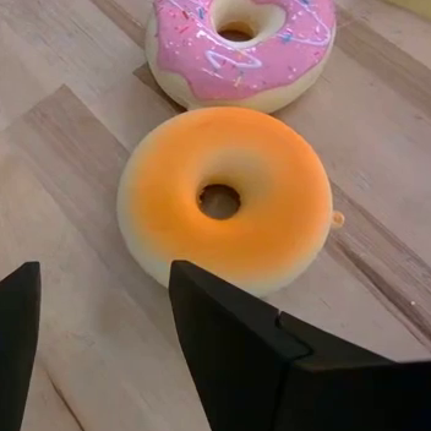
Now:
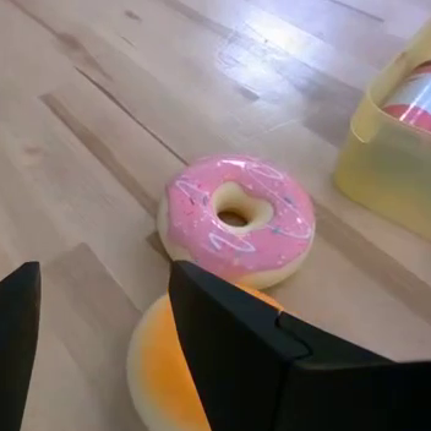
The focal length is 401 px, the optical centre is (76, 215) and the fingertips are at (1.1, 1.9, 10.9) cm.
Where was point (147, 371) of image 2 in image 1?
[138, 211]
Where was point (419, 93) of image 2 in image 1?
out of view
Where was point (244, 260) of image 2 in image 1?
[248, 78]
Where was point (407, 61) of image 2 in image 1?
out of view
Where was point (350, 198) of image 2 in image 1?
out of view
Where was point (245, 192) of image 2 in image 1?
out of view
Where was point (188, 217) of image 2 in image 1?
[181, 35]
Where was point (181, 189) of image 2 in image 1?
[172, 1]
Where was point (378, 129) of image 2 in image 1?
out of view
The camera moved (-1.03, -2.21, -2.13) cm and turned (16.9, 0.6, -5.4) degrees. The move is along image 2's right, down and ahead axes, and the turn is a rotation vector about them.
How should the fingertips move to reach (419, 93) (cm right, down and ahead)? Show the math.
In image 1: out of view, so can't triangulate
Depth: about 23.3 cm
Right of the camera: about 20.3 cm
Down from the camera: about -7.2 cm
From the fingertips = (right, down, depth) - fingertips = (20.3, -7.2, 23.3) - (1.1, 1.9, 10.9) = (19.2, -9.1, 12.4) cm
Would closing now pinch that exact spot? no
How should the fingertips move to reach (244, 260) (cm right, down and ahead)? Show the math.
In image 1: (248, 78)
Lens distortion: small
Corrected for the turn = (248, 78) rotated by (-16.9, -0.6, 5.4) degrees = (241, 217)
Parallax in y = 217 - 260 = -43 px
Pixels from centre = 217 - 215 = 2 px
Depth = (focal length * move down - pixels from centre * move ahead) / parallax = (401 * (-2.21) - 2 * (-2.13)) / (-43) = (-886.21 - (-4.26)) / (-43) = -881.95 / (-43) = 20.5 cm
Right of the camera = (x - centre x) * depth / focal length = (244 - 76) * 20.5 / 401 = 8.6 cm
Down from the camera = (y - centre y) * depth / focal length = (260 - 215) * 20.5 / 401 = 2.3 cm
From the fingertips = (right, down, depth) - fingertips = (8.6, 2.3, 20.5) - (1.1, 1.9, 10.9) = (7.5, 0.4, 9.6) cm
Would closing now pinch that exact spot? no
